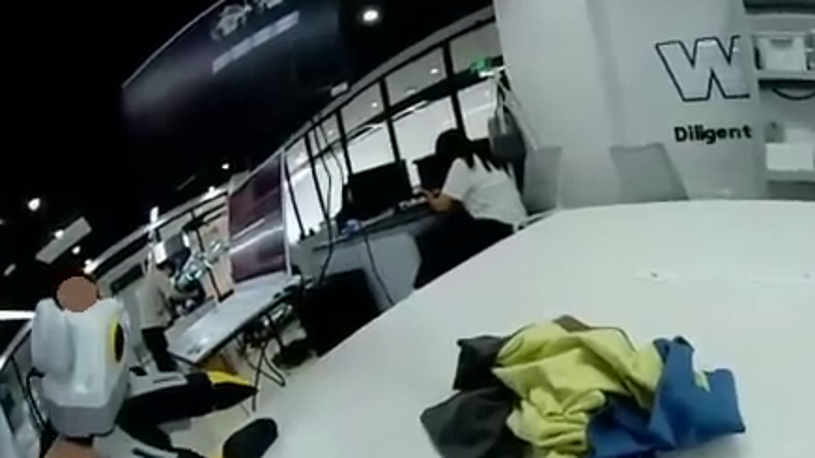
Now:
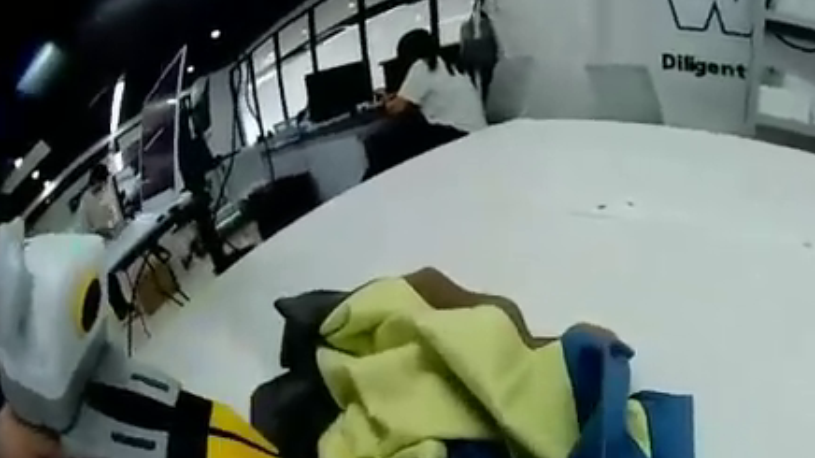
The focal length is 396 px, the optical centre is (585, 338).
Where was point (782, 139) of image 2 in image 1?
[793, 193]
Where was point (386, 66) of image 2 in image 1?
[419, 163]
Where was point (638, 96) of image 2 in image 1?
[660, 173]
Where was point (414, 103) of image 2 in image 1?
[458, 200]
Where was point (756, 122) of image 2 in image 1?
[767, 179]
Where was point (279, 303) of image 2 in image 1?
[462, 343]
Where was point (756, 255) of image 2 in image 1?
[767, 290]
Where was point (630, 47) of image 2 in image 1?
[644, 126]
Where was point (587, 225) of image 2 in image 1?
[647, 288]
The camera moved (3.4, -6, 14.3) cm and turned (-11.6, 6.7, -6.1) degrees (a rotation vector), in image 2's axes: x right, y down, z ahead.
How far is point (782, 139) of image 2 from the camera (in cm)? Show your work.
In image 1: (793, 193)
Lens distortion: too large to triangulate
Depth ≈ 162.9 cm
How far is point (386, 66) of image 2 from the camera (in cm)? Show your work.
In image 1: (419, 163)
Lens distortion: too large to triangulate
Depth ≈ 275.1 cm
